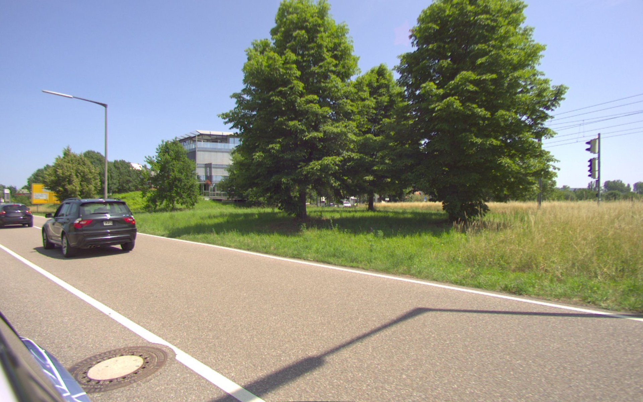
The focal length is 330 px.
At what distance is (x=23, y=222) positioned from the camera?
20295mm

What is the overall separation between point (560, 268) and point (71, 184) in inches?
2362

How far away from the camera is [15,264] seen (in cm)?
872

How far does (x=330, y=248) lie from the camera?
1015 cm

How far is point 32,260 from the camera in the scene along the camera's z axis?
365 inches

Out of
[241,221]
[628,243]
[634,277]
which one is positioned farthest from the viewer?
[241,221]

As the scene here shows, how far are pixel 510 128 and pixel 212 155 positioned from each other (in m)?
64.8

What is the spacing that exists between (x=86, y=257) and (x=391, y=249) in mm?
8084

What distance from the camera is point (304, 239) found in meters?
12.2

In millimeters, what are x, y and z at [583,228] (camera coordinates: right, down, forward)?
(6630, 697, 8287)

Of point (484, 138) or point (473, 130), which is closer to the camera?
point (484, 138)

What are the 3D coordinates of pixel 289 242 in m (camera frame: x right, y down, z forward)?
(-0.88, 1.37, 11.01)

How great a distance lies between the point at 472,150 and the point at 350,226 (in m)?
5.70

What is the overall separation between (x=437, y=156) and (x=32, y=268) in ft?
44.8

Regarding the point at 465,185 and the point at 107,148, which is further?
the point at 107,148

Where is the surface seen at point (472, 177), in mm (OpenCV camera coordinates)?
(5816, -807, 12448)

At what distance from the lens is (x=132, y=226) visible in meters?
8.83

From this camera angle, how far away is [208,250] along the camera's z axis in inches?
428

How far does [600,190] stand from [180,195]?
141 feet

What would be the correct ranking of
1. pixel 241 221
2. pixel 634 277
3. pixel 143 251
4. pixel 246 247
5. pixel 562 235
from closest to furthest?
pixel 634 277 → pixel 562 235 → pixel 143 251 → pixel 246 247 → pixel 241 221

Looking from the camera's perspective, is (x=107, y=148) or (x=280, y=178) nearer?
(x=280, y=178)

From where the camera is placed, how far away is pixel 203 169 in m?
69.5

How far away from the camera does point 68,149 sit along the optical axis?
170 feet
